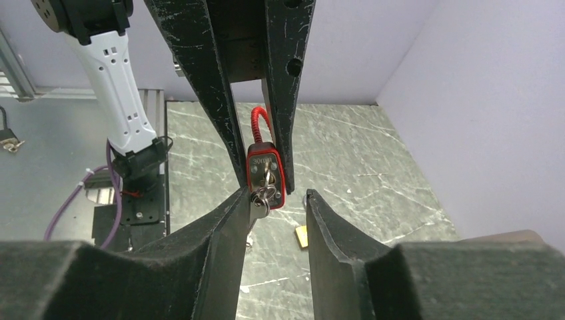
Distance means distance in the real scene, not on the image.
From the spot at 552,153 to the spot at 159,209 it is 788 millimeters.
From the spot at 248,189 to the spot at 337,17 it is 727 millimeters.
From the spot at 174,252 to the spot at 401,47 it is 967 millimeters.
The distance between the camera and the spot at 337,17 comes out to 745 millimeters.
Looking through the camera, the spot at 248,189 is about 145 millimeters away.
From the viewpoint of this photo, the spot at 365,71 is 925 millimeters away.
